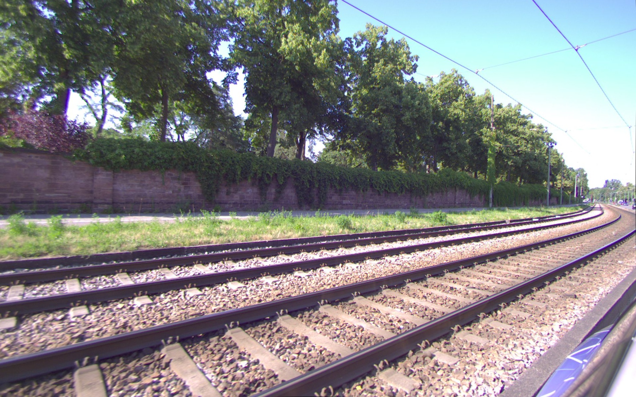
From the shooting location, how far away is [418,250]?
8428mm

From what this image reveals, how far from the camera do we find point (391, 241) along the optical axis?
10.2 metres

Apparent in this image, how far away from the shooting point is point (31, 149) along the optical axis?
1104cm

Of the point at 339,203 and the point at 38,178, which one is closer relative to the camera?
the point at 38,178

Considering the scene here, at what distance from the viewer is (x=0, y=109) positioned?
1711 centimetres

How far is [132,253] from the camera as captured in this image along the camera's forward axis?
6.31m

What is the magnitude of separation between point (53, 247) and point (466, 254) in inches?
351

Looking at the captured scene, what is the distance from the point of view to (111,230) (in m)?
7.59

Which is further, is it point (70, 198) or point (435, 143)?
point (435, 143)

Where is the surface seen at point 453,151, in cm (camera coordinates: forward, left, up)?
(3658, -1558, 461)

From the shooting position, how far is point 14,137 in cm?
1150

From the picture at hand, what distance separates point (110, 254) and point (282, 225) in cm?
459

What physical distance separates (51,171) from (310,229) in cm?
933

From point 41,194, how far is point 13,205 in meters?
0.81

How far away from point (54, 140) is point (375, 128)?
805 inches

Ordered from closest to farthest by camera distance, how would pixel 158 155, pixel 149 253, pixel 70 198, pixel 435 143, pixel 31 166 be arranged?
1. pixel 149 253
2. pixel 31 166
3. pixel 70 198
4. pixel 158 155
5. pixel 435 143

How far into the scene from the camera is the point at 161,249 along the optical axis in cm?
663

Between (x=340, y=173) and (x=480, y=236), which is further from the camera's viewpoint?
(x=340, y=173)

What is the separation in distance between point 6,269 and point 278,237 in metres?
5.25

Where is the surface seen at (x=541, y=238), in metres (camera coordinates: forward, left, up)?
(12.28, -8.51, -1.56)

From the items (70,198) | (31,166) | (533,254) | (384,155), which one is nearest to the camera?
(533,254)

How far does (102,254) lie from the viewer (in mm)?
5999

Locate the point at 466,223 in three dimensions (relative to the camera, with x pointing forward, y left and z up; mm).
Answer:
(15388, -7158, -1300)
